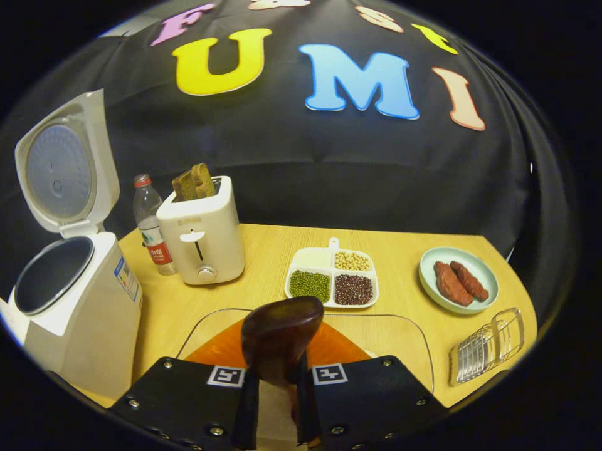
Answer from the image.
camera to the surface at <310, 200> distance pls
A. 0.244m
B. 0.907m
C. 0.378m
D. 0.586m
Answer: D. 0.586m
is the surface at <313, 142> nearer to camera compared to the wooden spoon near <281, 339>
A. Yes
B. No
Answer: B. No
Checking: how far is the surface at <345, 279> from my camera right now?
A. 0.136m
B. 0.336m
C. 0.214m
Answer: B. 0.336m
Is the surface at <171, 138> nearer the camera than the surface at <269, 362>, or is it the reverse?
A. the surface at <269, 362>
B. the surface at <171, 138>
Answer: A. the surface at <269, 362>
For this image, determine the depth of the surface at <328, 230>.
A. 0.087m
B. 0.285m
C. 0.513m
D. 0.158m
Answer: C. 0.513m
